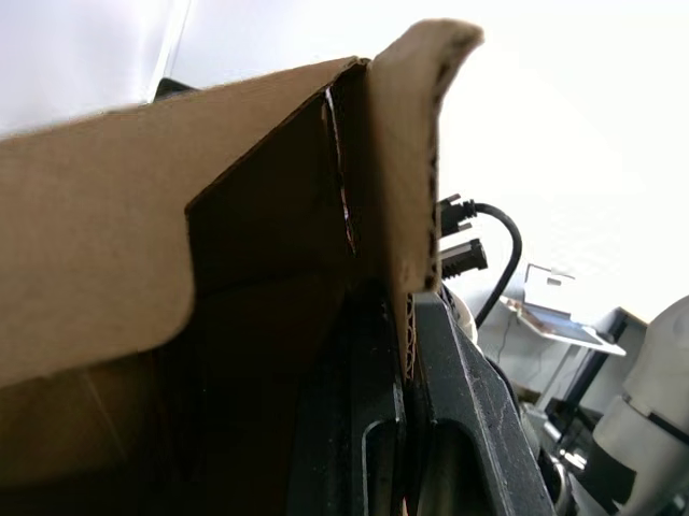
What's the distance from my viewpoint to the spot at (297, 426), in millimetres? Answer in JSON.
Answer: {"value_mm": 62}
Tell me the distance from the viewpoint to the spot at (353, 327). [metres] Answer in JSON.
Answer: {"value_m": 0.07}
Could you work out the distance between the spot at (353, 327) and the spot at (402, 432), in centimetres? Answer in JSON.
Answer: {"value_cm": 2}
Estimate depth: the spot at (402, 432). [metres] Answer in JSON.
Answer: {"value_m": 0.06}
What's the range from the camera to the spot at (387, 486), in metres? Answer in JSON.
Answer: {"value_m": 0.06}
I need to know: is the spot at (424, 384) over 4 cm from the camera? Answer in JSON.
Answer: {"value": true}
